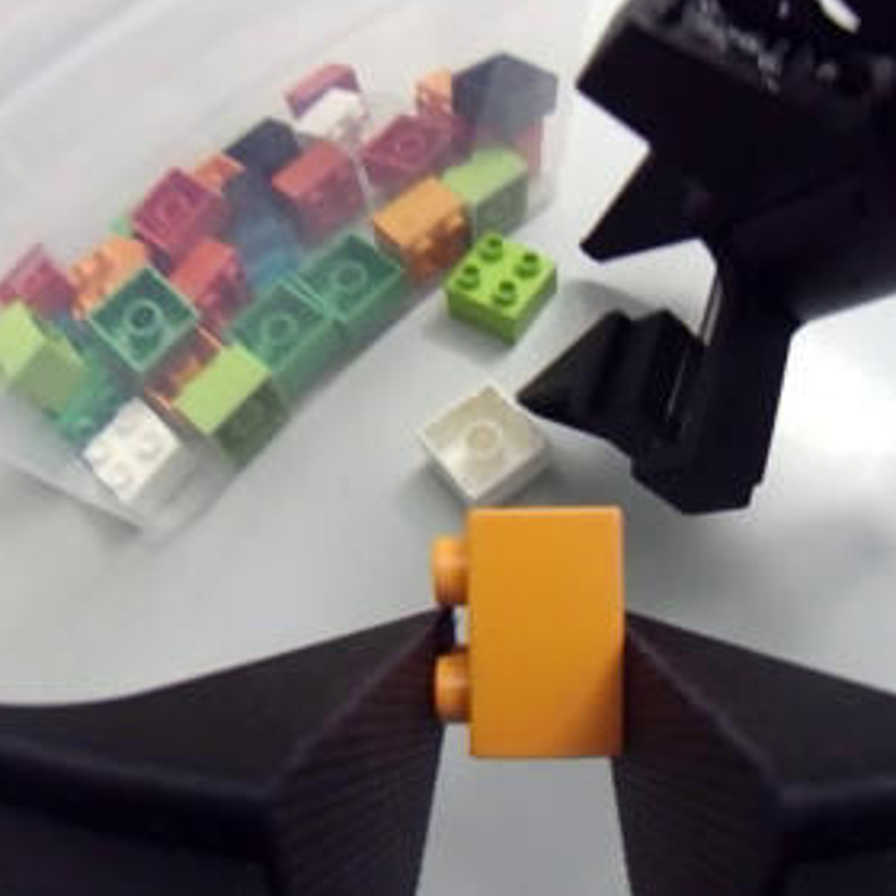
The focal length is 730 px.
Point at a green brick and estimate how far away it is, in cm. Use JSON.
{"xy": [500, 283], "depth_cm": 26.4}
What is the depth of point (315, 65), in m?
0.156
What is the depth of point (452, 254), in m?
0.280
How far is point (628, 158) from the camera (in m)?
0.324
